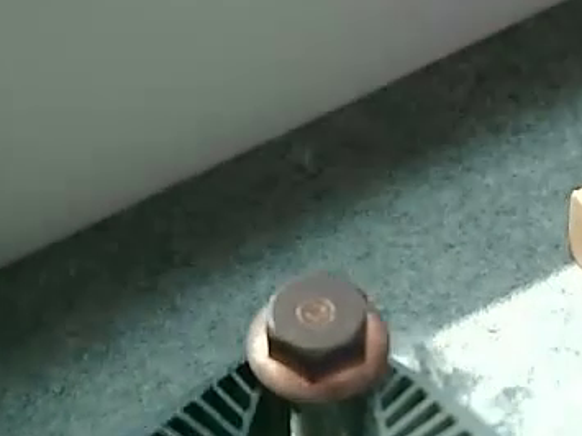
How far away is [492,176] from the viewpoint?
47.1 centimetres

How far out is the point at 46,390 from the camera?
0.453 meters

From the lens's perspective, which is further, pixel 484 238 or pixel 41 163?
pixel 41 163

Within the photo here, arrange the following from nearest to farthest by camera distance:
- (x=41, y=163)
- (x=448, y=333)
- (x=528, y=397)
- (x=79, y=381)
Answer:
(x=528, y=397) → (x=448, y=333) → (x=79, y=381) → (x=41, y=163)

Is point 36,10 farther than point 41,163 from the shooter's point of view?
No

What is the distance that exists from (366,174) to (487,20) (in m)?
0.159

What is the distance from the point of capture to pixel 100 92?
478 millimetres

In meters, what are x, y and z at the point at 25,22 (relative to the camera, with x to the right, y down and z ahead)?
(-0.150, -0.111, 0.432)

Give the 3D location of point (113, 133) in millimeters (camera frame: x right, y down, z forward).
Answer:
(-117, -56, 501)

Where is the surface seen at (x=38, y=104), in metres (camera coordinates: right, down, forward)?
(-0.155, -0.070, 0.469)

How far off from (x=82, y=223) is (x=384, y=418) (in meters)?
0.466

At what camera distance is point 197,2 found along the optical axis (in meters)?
0.460

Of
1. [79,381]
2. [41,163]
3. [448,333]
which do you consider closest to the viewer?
[448,333]

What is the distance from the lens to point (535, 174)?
0.463m

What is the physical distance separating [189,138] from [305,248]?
122 mm

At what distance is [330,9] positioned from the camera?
0.497 meters

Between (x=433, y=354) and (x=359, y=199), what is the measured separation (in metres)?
0.130

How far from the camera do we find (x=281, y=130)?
54.8 centimetres

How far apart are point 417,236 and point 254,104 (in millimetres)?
155

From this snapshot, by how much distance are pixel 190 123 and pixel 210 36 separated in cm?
6.6

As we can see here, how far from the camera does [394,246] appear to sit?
1.492 ft

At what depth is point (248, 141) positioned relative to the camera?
0.544 m

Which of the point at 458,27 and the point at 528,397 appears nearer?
the point at 528,397
